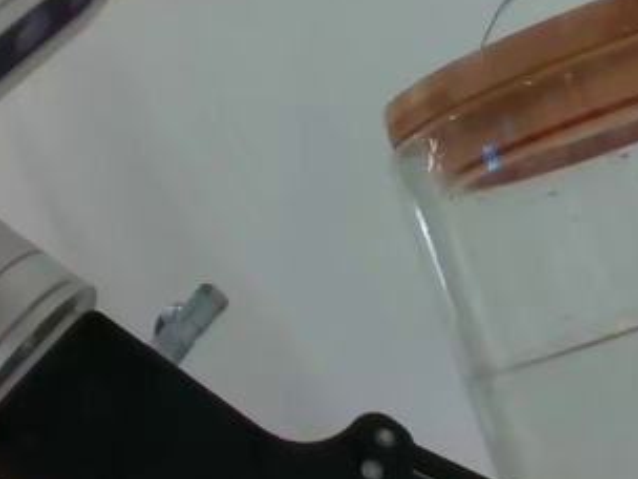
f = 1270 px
The estimated depth of the spot at pixel 573,221 from the camera is 383 mm.
Between the spot at pixel 22,173 and the spot at pixel 273,219, the object deeper in the scene is the spot at pixel 22,173.
Between the spot at pixel 263,87 and the spot at pixel 118,154, the one lying at greater depth is the spot at pixel 118,154.
Checking the spot at pixel 317,297 against the spot at pixel 424,26, the farther from the camera turns out to be the spot at pixel 317,297.
